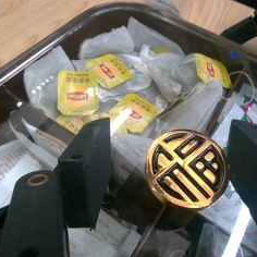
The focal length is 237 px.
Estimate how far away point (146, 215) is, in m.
0.131
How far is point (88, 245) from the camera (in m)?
0.127
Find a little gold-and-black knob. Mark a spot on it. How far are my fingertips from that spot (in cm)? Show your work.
Where the fingertips would meet: pixel (168, 145), depth ≈ 11.4 cm
Little gold-and-black knob: pixel (186, 169), depth ≈ 9.1 cm
Ahead = object depth − fingertip depth = 9.1 − 11.4 = -2.3 cm
Right of the fingertips ≈ 0.5 cm
Down from the fingertips ≈ 0.8 cm
Total distance = √(ahead² + right² + down²) = √((-2.3)² + 0.5² + 0.8²) = 2.5 cm
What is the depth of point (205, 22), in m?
0.299
